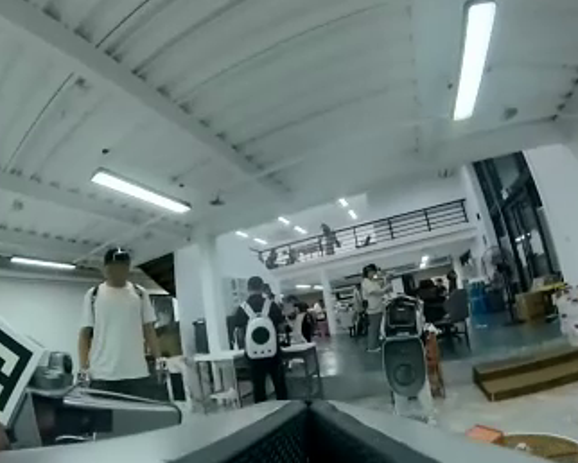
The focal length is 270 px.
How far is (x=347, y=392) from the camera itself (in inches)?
120.00

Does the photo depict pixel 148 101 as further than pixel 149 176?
No

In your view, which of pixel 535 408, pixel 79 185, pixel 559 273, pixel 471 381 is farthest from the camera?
pixel 559 273

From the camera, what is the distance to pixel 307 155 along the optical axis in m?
2.869

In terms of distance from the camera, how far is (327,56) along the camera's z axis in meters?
1.852

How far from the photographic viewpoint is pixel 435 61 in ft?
6.192

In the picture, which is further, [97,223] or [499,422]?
[97,223]

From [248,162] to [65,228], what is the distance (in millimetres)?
3228

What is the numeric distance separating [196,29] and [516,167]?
6.021 m

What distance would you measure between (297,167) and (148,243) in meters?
3.187

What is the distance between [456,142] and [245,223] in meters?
3.157

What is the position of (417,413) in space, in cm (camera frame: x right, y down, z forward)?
(110.5, 155.6, 186.8)

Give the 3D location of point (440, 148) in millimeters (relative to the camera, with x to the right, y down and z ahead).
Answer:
(1892, -1102, 3123)

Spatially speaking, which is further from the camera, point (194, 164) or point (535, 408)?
point (194, 164)

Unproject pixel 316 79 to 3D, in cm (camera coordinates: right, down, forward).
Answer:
(20.8, -122.3, 206.9)

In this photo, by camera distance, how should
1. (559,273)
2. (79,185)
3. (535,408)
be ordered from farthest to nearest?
(559,273)
(79,185)
(535,408)

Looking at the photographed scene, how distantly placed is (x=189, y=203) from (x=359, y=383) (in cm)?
308.4

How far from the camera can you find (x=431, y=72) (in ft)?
6.548

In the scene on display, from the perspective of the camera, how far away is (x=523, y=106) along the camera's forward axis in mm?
2348

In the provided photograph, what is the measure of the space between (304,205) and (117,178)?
7.754 ft

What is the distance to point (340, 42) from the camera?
1.735 meters

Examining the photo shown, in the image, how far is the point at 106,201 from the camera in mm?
3327

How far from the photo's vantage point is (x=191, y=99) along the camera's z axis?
2.073 m
